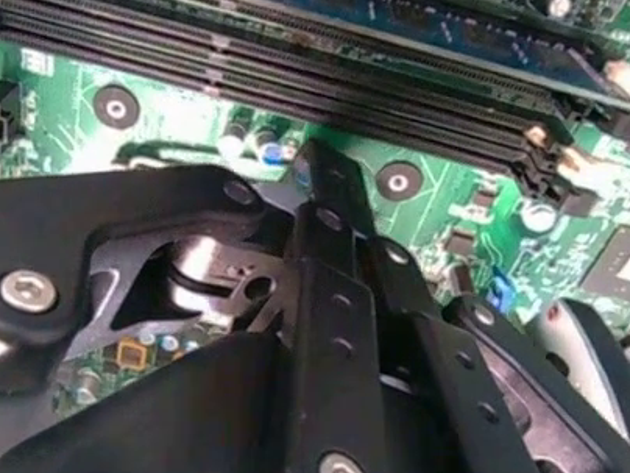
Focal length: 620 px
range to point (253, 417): 3.1 inches
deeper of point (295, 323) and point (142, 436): point (295, 323)
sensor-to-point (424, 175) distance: 6.4 inches
